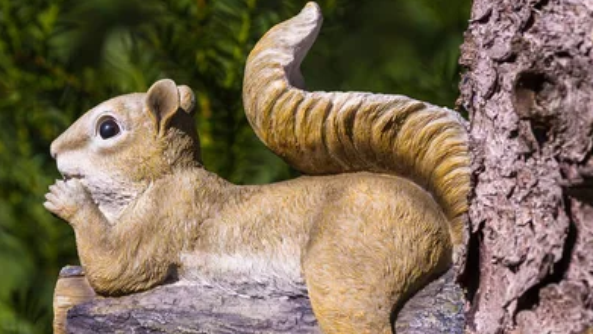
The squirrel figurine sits 853mm from the camera.
